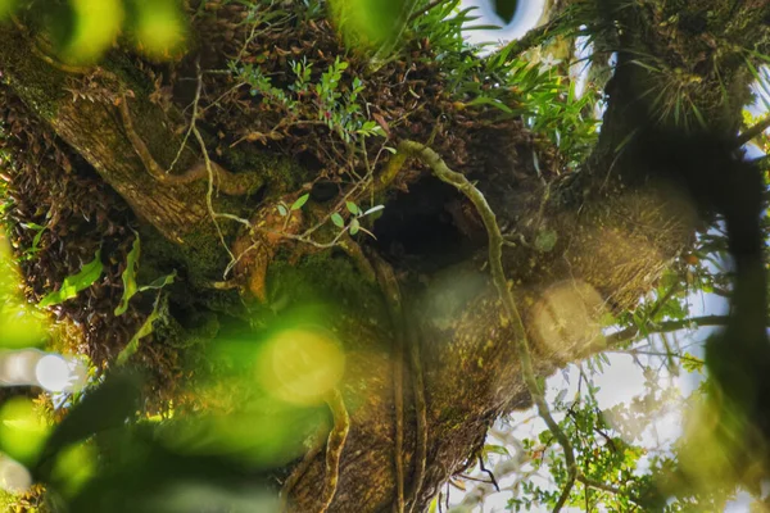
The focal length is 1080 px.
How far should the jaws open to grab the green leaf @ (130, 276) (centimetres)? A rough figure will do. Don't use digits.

Three centimetres

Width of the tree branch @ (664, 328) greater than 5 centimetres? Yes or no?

No

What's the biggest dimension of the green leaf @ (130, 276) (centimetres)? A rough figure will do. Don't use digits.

Twenty centimetres

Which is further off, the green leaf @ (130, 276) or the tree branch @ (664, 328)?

The tree branch

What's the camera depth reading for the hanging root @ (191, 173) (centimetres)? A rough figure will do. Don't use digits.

Two hundred fifty-two centimetres

